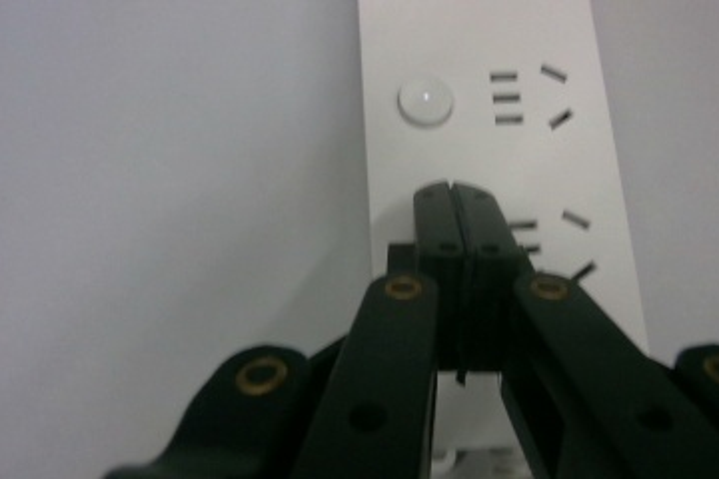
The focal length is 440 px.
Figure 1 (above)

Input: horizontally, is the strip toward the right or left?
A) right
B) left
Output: A
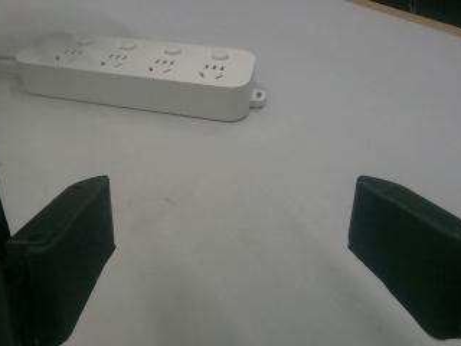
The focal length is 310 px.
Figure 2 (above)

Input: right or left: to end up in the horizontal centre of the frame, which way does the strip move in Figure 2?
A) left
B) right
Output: B
